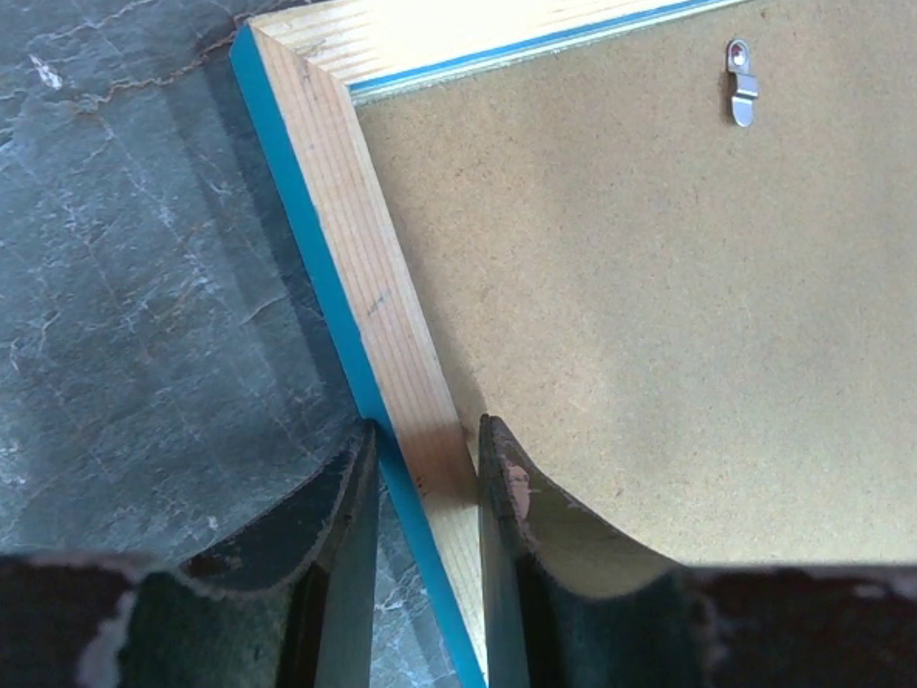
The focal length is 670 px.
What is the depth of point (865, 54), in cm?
20.0
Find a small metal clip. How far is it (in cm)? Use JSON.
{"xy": [738, 53], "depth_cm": 17.9}
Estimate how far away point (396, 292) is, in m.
0.13
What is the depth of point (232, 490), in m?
0.14
